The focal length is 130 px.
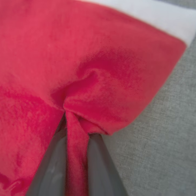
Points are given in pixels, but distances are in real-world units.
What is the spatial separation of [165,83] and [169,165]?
5.1 centimetres

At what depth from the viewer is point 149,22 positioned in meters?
0.08

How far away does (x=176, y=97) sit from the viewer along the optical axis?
8.7 centimetres

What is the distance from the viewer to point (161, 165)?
0.287 ft

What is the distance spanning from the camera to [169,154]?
0.09 meters

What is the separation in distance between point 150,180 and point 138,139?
0.03m

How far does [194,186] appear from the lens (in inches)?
3.34

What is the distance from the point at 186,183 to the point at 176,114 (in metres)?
0.04

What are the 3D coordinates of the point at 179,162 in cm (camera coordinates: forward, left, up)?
(8.6, -4.9, -3.9)

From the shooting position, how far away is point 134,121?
0.09 meters

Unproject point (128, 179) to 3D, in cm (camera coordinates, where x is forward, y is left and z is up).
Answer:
(9.0, -2.0, -5.4)

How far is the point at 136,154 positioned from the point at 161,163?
0.051 feet

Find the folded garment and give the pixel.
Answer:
(16, 67)

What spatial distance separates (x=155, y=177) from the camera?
0.09m

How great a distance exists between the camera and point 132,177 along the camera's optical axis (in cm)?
9.0
